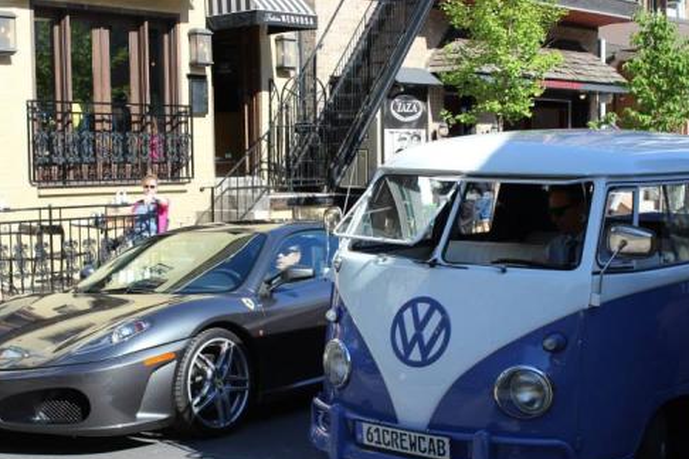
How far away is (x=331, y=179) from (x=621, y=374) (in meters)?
14.4

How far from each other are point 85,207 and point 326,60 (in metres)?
7.12

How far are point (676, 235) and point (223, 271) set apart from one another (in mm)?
3405

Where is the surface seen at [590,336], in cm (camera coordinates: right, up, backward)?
(117, -51, -548)

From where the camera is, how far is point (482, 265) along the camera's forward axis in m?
5.84

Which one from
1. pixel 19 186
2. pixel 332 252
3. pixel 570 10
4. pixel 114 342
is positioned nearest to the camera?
pixel 114 342

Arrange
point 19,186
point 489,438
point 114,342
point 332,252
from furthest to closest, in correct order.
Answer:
point 19,186 > point 332,252 > point 114,342 > point 489,438

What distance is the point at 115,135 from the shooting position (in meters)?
18.0

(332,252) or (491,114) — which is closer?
(332,252)

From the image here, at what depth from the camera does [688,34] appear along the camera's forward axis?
3088 centimetres

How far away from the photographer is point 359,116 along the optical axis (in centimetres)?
2000

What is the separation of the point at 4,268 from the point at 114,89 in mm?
4661

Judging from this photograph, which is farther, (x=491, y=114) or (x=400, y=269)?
(x=491, y=114)

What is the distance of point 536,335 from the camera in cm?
550

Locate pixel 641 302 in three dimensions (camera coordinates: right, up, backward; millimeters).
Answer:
(1482, -365, -5774)

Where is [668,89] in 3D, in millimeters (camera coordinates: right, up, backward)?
(6729, 2899, -24152)

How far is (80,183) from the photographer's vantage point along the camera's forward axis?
1735cm

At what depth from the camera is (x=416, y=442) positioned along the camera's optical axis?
5.71 meters

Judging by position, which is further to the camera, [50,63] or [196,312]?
[50,63]

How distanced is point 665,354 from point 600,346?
22.8 inches

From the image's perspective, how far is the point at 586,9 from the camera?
2546 cm

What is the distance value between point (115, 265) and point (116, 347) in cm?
191

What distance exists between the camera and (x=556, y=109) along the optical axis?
28147 mm
